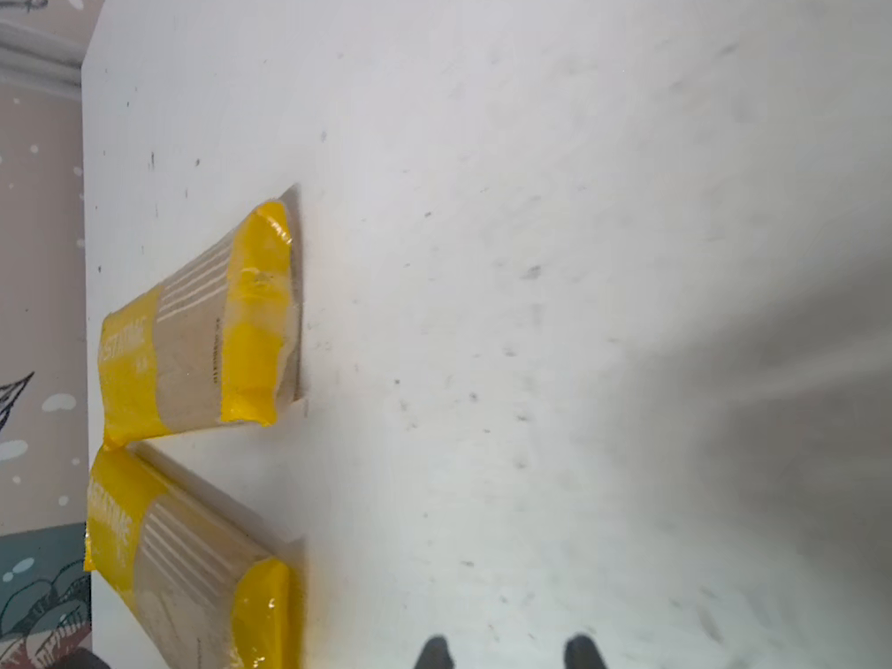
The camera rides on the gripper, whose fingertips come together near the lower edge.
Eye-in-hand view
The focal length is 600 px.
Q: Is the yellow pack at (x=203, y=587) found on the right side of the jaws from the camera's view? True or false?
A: false
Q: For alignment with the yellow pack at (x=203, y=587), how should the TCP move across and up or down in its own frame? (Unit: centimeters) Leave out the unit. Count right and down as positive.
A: [-13.3, 12.8]
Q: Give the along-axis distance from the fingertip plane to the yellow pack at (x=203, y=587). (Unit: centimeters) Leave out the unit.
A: 12.7
